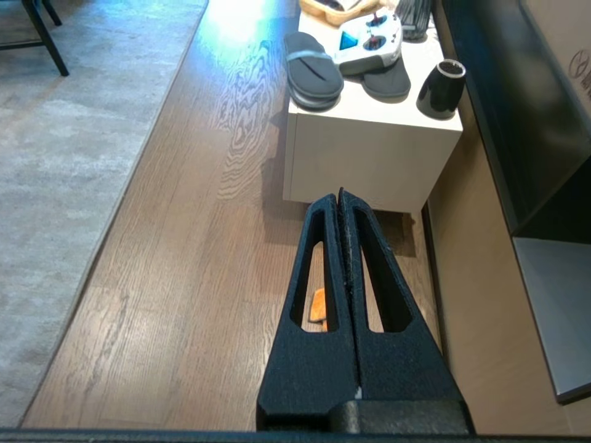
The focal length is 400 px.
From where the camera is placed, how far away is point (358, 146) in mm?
911

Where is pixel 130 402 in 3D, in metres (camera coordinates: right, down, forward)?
(-0.356, 0.391, 0.859)

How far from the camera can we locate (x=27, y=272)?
1.012 meters

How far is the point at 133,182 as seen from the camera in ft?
3.989

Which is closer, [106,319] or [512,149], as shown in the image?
[512,149]

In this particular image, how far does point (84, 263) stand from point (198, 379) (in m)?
0.439

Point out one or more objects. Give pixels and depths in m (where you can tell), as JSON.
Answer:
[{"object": "black cup", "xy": [441, 90], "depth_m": 0.834}, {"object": "white remote controller", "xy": [367, 43], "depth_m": 0.907}, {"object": "orange cloth", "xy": [317, 306]}, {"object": "floor", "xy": [181, 295], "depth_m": 1.014}, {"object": "white table", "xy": [373, 156], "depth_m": 0.933}]

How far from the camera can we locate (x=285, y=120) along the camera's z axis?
143.1 cm

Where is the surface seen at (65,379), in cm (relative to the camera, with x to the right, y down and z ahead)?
(-50.7, 34.9, 87.8)

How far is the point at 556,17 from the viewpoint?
0.656 m

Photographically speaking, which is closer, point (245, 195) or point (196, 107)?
point (245, 195)

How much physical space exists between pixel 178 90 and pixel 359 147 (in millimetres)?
881

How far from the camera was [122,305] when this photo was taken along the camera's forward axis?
0.986m

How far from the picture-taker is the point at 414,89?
923 millimetres

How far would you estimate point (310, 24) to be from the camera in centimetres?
106.7

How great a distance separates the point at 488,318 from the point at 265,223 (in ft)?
2.114

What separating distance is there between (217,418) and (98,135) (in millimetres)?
975

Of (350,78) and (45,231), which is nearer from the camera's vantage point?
(350,78)
